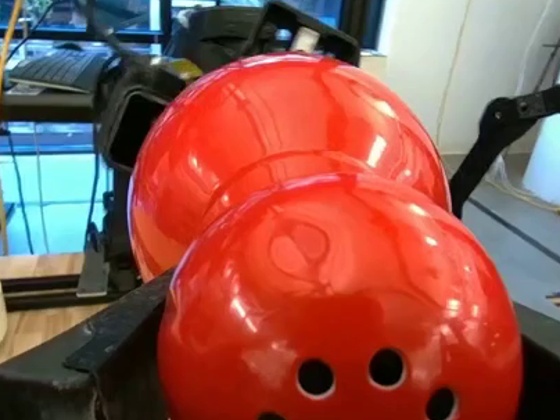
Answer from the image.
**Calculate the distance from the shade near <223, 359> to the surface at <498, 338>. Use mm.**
Around 40 millimetres, point to point.

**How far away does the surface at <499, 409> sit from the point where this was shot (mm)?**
Close to 65 millimetres.

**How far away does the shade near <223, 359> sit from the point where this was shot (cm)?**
Maybe 6.6 centimetres.

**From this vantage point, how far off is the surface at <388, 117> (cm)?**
The depth is 11.9 centimetres.

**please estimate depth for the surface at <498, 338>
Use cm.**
I'd estimate 6.6 centimetres.

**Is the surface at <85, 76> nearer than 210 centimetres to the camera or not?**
yep

